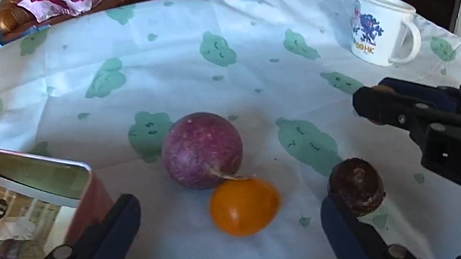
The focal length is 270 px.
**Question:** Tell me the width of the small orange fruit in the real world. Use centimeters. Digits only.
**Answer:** 4

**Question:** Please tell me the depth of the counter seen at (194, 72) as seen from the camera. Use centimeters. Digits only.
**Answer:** 31

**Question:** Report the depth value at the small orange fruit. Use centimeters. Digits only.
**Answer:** 14

